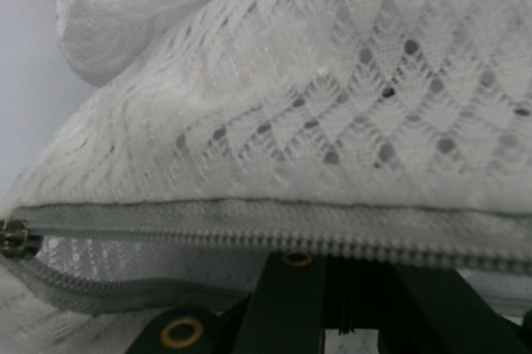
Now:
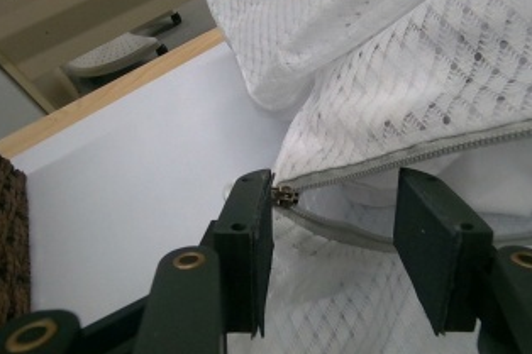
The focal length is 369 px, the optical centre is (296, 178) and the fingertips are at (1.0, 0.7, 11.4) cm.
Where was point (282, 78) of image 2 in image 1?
[87, 21]
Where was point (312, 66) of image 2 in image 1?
[133, 13]
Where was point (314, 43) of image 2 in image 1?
out of view
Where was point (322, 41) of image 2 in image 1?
out of view
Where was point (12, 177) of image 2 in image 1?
out of view
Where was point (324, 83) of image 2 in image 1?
[154, 48]
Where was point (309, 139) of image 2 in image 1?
[91, 136]
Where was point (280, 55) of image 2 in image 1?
out of view
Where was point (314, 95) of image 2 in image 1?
[138, 64]
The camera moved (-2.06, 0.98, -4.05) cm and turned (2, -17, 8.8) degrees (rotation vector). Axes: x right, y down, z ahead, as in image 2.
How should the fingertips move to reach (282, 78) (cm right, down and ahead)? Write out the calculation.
In image 1: (87, 21)
Lens distortion: small
Without the rotation = (87, 21) rotated by (-2, 17, -8.8) degrees = (198, 75)
Shift in x = 198 - 282 = -84 px
Pixels from centre = 198 - 296 = -98 px
Depth = (focal length * move right - pixels from centre * move ahead) / shift = (369 * (-2.06) - (-98) * (-4.05)) / (-84) = (-760.14 - 396.9) / (-84) = -1157.04 / (-84) = 13.8 cm
Right of the camera = (x - centre x) * depth / focal length = (282 - 296) * 13.8 / 369 = -0.5 cm
Down from the camera = (y - centre y) * depth / focal length = (78 - 178) * 13.8 / 369 = -3.7 cm
Offset = (right, down, depth) - fingertips = (-0.5, -3.7, 13.8) - (1.0, 0.7, 11.4) = (-1.5, -4.4, 2.4) cm
Between the fingers? no
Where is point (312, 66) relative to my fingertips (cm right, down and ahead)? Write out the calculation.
In image 1: (133, 13)
Lens distortion: small
Without the rotation = (133, 13) rotated by (-2, 17, -8.8) degrees = (233, 58)
Shift in x = 233 - 312 = -79 px
Pixels from centre = 233 - 296 = -63 px
Depth = (focal length * move right - pixels from centre * move ahead) / shift = (369 * (-2.06) - (-63) * (-4.05)) / (-79) = (-760.14 - 255.15) / (-79) = -1015.29 / (-79) = 12.9 cm
Right of the camera = (x - centre x) * depth / focal length = (312 - 296) * 12.9 / 369 = 0.6 cm
Down from the camera = (y - centre y) * depth / focal length = (66 - 178) * 12.9 / 369 = -3.9 cm
Offset = (right, down, depth) - fingertips = (0.6, -3.9, 12.9) - (1.0, 0.7, 11.4) = (-0.4, -4.6, 1.5) cm
Between the fingers? no
